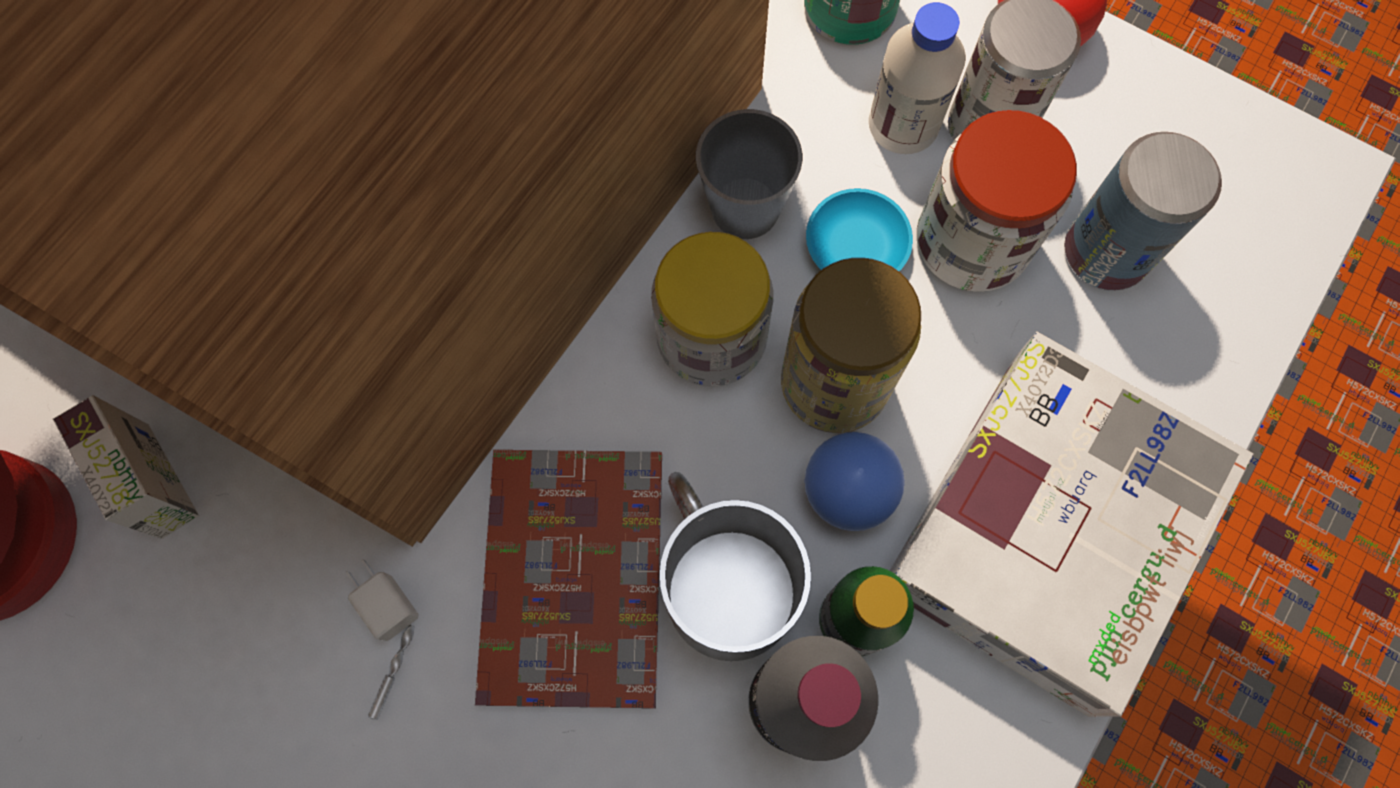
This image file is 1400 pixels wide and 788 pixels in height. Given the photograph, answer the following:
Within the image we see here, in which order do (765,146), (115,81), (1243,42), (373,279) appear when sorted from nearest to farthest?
1. (115,81)
2. (373,279)
3. (765,146)
4. (1243,42)

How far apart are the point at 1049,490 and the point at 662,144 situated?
0.34 m

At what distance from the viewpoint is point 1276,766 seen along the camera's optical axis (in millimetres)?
1495

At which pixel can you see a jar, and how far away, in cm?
(996,200), 69.8 cm

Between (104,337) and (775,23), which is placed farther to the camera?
(775,23)

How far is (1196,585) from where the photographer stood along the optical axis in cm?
156.7

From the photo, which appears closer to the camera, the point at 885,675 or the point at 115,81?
the point at 115,81

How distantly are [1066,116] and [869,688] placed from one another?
50.3 centimetres

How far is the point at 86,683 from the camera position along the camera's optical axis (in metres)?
0.73

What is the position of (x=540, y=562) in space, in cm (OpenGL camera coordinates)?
(-10.9, -11.5, -74.3)

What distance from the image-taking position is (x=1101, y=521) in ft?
2.28

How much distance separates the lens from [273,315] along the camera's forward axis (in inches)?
17.16

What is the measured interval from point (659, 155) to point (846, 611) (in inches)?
12.81

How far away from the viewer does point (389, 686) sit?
2.371ft

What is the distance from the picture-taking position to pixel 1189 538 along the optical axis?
2.270 feet

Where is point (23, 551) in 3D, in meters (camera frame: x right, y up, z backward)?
(-0.450, -0.105, -0.721)

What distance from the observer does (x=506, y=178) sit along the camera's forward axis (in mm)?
550

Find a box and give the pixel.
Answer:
(1070, 526)

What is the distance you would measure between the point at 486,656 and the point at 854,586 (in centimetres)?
25.4
